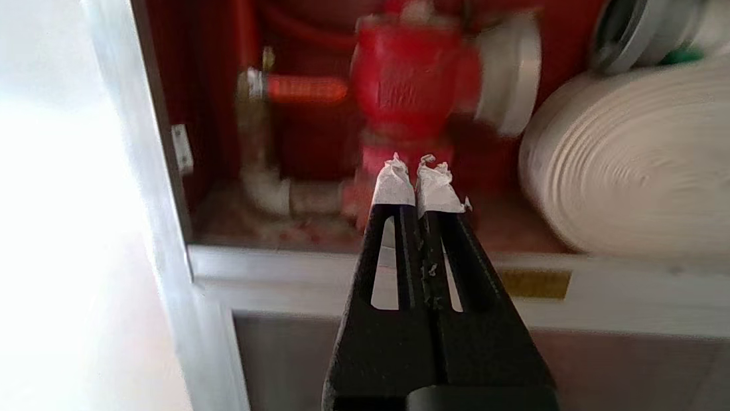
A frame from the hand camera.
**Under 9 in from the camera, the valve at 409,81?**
No.

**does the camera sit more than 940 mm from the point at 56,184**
No.

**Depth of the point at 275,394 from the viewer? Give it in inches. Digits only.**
19.8

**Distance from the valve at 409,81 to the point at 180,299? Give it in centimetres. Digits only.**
31.4

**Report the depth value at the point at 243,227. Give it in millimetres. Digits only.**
453

